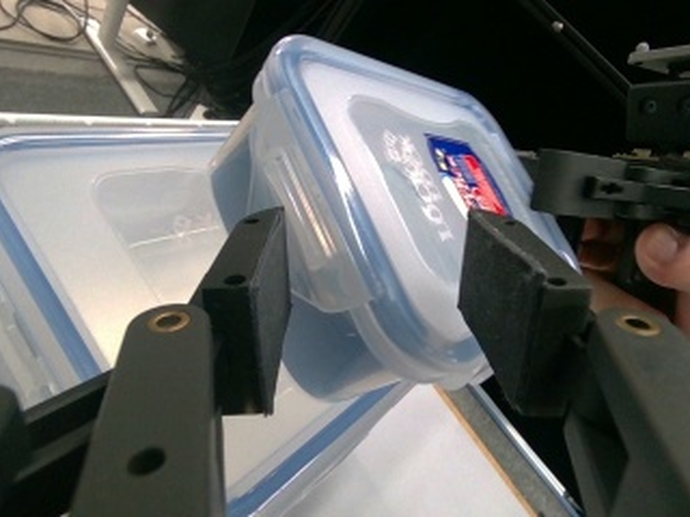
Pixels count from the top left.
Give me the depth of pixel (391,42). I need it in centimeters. ~131.6 centimeters.
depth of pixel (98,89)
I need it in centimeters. ~155.6 centimeters.
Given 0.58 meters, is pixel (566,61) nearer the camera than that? No.
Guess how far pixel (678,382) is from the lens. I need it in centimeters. ~5.9 centimeters.
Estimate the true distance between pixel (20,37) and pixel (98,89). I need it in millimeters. ~269 millimeters.
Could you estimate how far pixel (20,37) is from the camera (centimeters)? ~149.2 centimeters.
